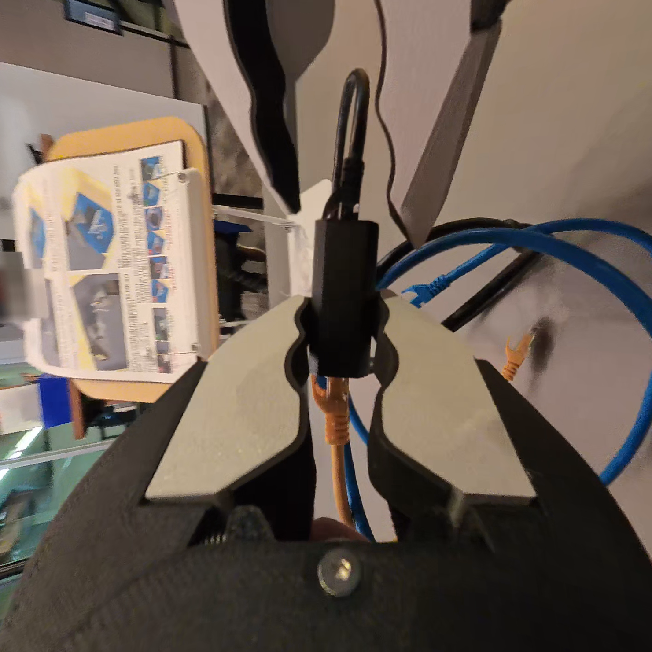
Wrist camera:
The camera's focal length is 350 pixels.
Which is at a greater distance from the camera, the small black box-shaped switch near (345, 278) or point (414, 362)? small black box-shaped switch near (345, 278)
Let me know the depth of point (573, 311). Use cm. Just the number. 20.6
closest to cam between point (258, 114) and point (486, 490)? point (486, 490)
distance camera point (174, 71)
Use cm. Just the number. 487.8
What distance separates point (258, 114) from the small black box-shaped switch near (345, 278) in cm? Just the number. 5.7
Compute the depth of point (270, 54) in camera coordinates. Use cm. Just the number. 10.7
Does point (120, 92) lie beyond 900 centimeters of the camera? Answer yes or no. no
